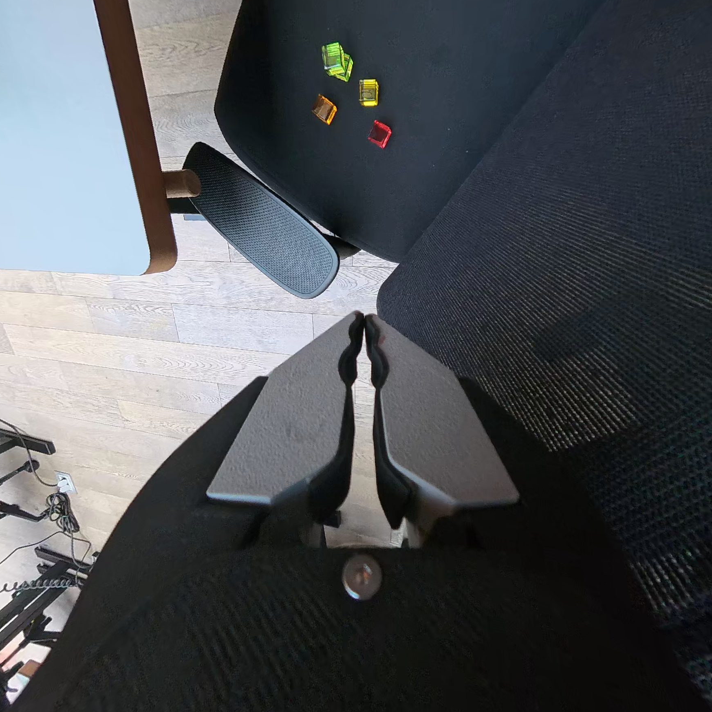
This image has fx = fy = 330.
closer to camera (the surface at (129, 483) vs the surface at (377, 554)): surface at (377, 554)
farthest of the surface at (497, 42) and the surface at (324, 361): surface at (497, 42)
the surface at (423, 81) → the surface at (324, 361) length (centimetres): 53.5
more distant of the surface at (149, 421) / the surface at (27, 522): surface at (27, 522)
